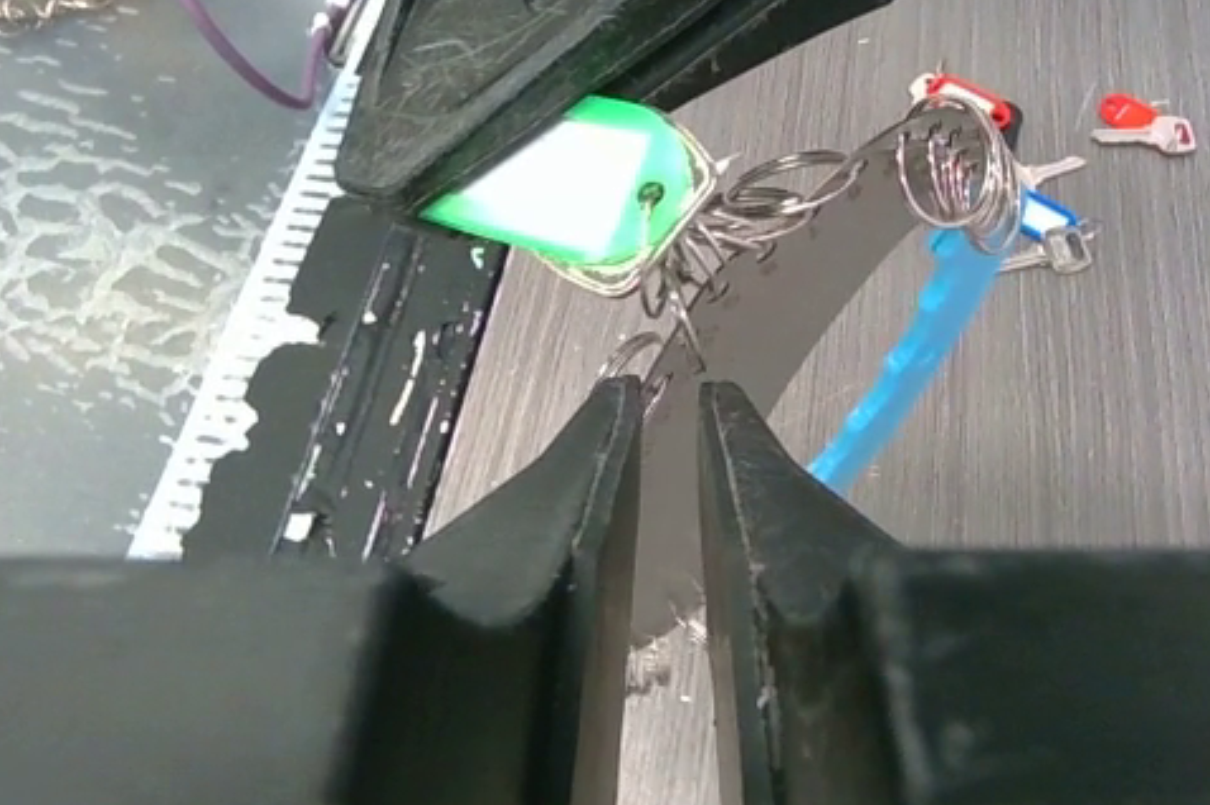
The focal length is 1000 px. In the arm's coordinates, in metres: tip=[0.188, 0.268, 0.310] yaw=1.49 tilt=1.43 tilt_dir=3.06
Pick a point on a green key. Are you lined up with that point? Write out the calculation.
Green key: pixel (598, 193)
Spot straight below the gripper: (679, 712)
Offset right in the image: about -0.008 m
Offset up in the image: about 0.012 m
Image right, in the arm's axes = (cos(yaw), sin(yaw)) = (cos(1.49), sin(1.49)) = (0.081, 0.997)
Image up, in the arm's axes = (-sin(yaw), cos(yaw)) = (-0.997, 0.081)
Move = offset right * image right + offset up * image up = -0.008 * (0.081, 0.997) + 0.012 * (-0.997, 0.081) = (-0.013, -0.007) m
Target = tip + move = (0.188, 0.268) + (-0.013, -0.007) = (0.175, 0.261) m
Length of the move = sqrt((-0.013)^2 + (-0.007)^2) = 0.015 m
Lined up (within 0.02 m)? 0.015 < 0.02, so yes
